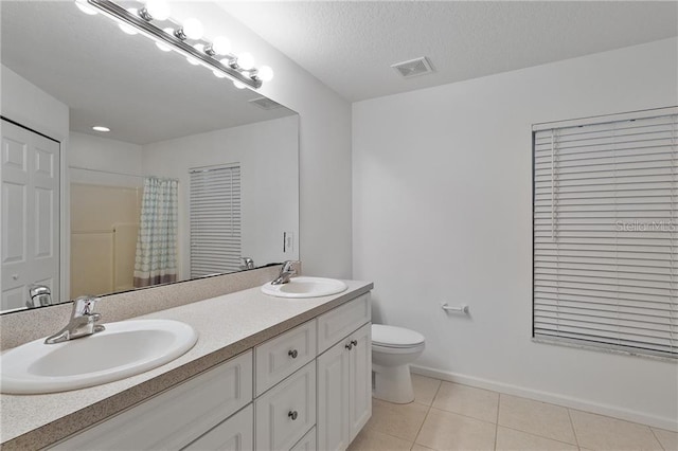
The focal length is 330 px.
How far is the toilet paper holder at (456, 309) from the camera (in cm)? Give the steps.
Edges: (440, 307), (469, 310)
True size ≈ 21.9 cm
Apparent size = √((469 - 440)² + (310 - 307)²) = 29 px
Distance = focal length · true size / apparent size = 330 · 21.9 / 29 = 249.2 cm
